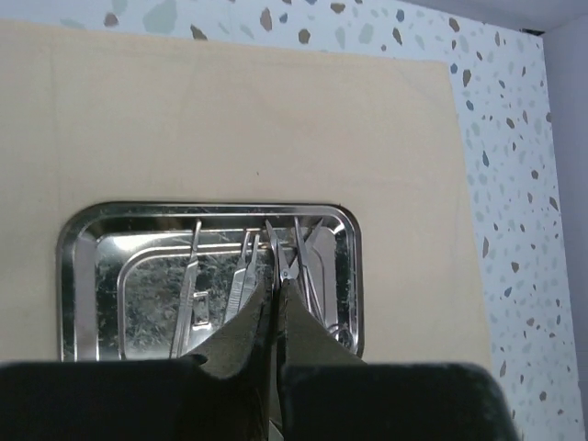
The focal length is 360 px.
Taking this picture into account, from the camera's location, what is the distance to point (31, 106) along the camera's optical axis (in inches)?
8.86

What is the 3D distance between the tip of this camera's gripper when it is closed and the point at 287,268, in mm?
162

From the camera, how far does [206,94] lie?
0.282 meters

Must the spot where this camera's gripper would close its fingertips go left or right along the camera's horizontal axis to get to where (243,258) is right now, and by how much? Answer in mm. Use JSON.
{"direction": "left", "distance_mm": 38}

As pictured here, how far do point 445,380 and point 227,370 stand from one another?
0.042 metres

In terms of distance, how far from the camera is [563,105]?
1.872 feet

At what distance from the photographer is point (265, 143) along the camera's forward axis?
30.5 cm

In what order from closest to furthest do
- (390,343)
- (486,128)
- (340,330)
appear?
(340,330), (390,343), (486,128)

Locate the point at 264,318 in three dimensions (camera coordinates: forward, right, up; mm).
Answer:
(99, -10, -26)

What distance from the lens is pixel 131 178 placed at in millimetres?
252

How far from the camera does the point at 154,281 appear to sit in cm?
25.9

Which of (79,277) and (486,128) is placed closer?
(79,277)

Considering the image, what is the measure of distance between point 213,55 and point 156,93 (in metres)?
0.058

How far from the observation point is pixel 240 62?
0.973 feet

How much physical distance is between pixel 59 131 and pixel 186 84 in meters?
0.094

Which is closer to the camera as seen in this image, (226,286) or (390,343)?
(226,286)

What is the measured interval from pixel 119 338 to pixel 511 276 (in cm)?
48.4

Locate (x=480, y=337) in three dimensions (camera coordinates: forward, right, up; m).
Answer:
(0.441, 0.225, -0.142)

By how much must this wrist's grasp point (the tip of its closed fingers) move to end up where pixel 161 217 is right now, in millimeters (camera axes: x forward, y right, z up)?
(112, -93, 29)

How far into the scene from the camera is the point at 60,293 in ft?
0.747

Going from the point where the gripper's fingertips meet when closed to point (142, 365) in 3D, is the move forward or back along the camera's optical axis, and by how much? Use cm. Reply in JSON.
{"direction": "back", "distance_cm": 11.4}

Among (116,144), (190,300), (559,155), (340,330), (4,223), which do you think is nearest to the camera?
(4,223)

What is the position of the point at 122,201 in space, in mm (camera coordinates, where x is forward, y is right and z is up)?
(247, -123, 15)

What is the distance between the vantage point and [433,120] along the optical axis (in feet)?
1.346

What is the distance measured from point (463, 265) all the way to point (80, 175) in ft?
1.321

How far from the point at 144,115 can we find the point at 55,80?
0.056 meters

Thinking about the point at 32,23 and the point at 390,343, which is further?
the point at 390,343
